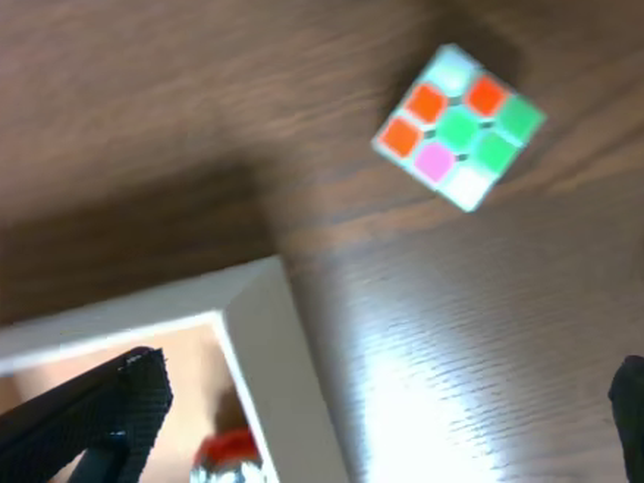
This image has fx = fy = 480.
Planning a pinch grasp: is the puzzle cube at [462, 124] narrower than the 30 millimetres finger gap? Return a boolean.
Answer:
false
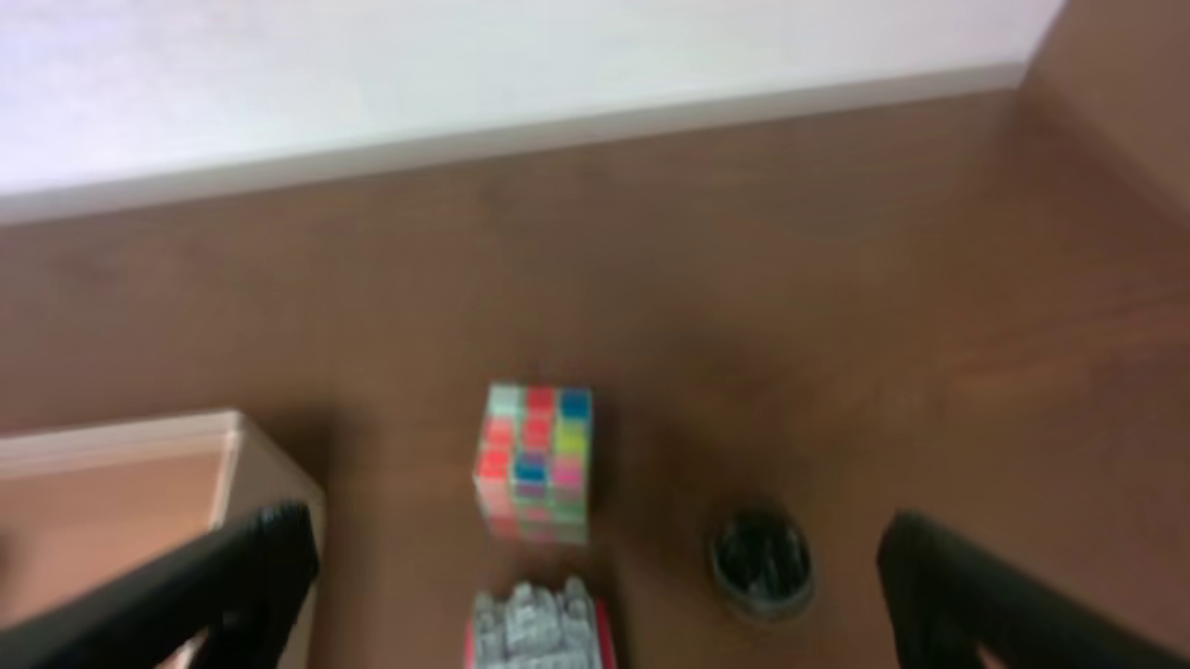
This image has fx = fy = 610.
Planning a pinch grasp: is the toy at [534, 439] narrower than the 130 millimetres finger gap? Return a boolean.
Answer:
true
